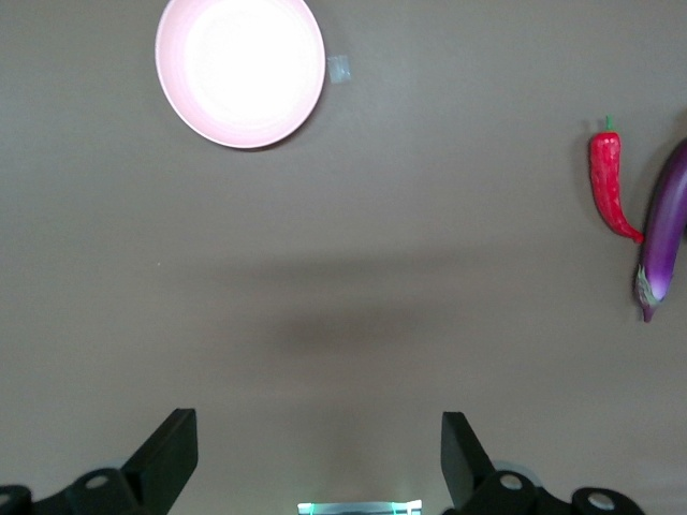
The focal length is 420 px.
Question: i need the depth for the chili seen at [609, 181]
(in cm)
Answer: 51.6 cm

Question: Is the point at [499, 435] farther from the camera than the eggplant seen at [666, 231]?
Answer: yes

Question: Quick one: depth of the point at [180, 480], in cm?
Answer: 13.7 cm

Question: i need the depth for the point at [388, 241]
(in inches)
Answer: 21.7 in

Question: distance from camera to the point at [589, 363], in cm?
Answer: 59.1 cm

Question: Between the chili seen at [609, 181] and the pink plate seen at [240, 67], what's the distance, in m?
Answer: 0.476 m

